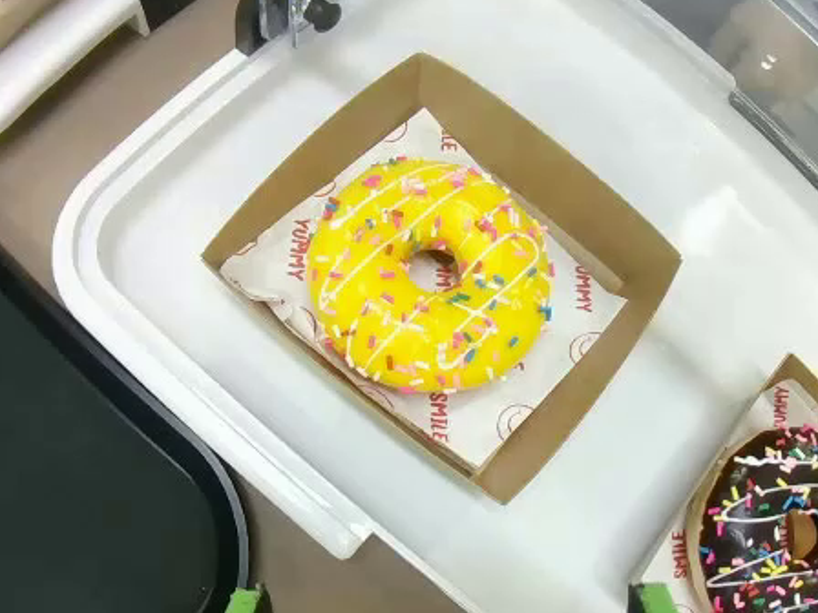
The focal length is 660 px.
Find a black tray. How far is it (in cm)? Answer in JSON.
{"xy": [44, 548], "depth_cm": 23.0}
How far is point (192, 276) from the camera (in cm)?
24.8
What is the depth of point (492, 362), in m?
0.23
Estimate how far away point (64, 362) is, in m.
0.24
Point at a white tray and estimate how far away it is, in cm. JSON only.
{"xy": [519, 17], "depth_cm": 30.3}
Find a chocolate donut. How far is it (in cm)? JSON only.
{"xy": [778, 542], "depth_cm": 23.0}
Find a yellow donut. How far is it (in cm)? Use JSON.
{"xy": [413, 338], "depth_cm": 22.1}
